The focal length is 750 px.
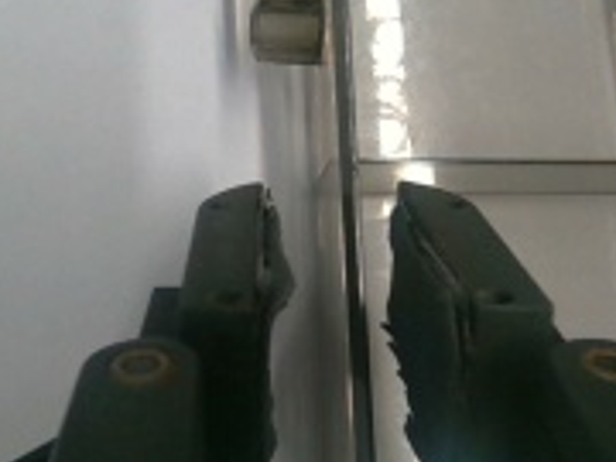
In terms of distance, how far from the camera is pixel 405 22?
0.14 m

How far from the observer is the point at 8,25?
0.13m

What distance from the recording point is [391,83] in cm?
13.8

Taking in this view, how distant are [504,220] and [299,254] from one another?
0.04 meters

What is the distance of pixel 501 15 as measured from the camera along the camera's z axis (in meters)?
0.14

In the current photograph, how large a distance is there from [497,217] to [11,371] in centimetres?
8.7

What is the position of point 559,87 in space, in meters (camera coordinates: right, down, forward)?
(0.047, -0.027, 0.143)

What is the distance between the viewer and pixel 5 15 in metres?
0.13

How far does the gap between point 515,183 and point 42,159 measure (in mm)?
84

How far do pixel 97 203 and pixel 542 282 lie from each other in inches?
3.10

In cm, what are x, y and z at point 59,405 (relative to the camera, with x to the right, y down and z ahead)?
(-4.0, 2.8, 11.8)

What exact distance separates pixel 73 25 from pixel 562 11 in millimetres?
93

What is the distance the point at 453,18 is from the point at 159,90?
0.06 metres

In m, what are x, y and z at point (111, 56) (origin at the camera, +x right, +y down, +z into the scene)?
(-0.035, -0.031, 0.130)

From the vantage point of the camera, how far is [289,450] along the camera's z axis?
102 mm

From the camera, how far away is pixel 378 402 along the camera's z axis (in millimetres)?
106

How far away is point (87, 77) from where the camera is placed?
12.8 cm

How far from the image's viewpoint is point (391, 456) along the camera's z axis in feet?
0.35
